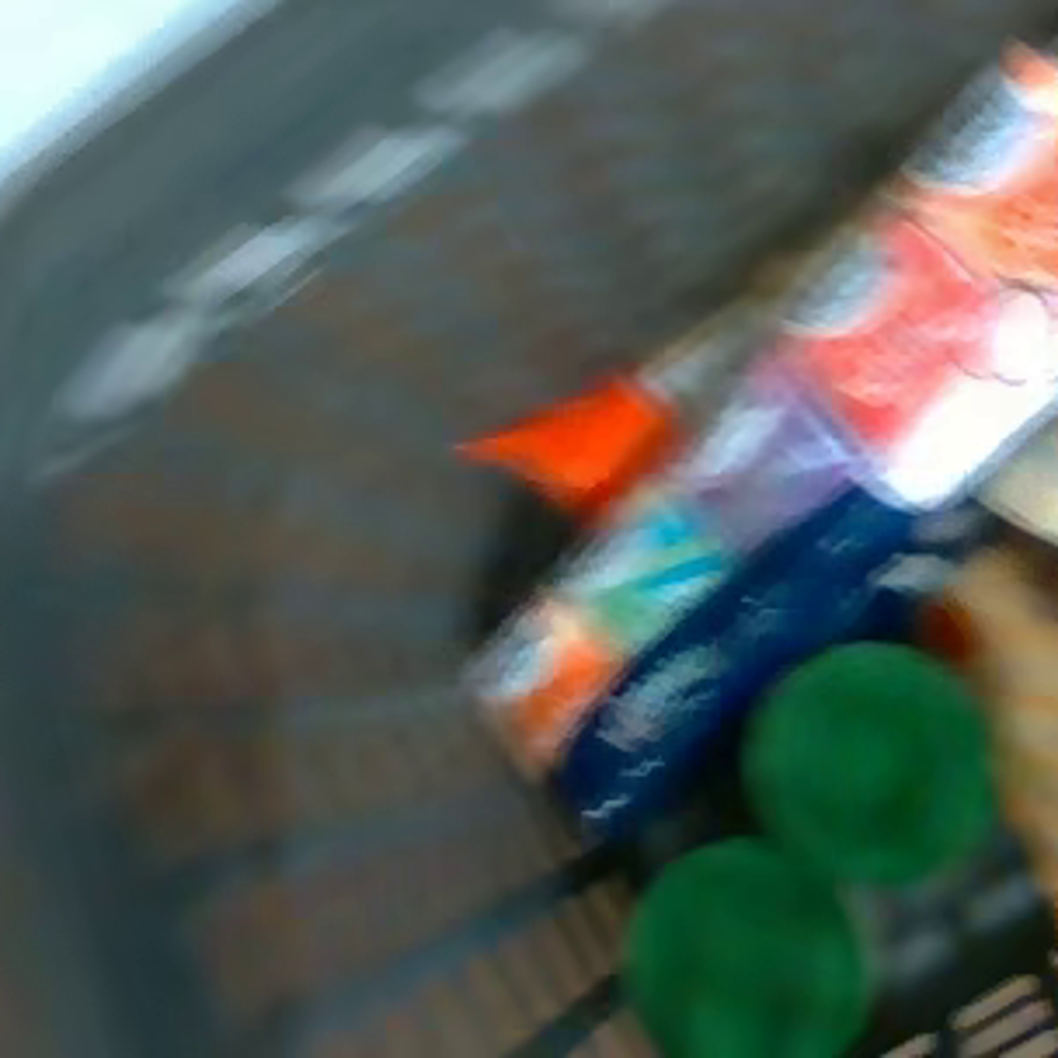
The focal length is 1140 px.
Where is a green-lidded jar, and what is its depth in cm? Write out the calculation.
Pixel: (743, 955)
Edge pixels: (628, 948), (861, 948)
Apparent span = 861 - 628 = 233 px
Physical span ≈ 6.8 cm
Depth = focal length × physical span / apparent span = 1140 × 6.8 / 233 = 33.3 cm
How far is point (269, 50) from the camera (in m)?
0.26
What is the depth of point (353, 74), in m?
0.28
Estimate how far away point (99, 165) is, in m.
0.27
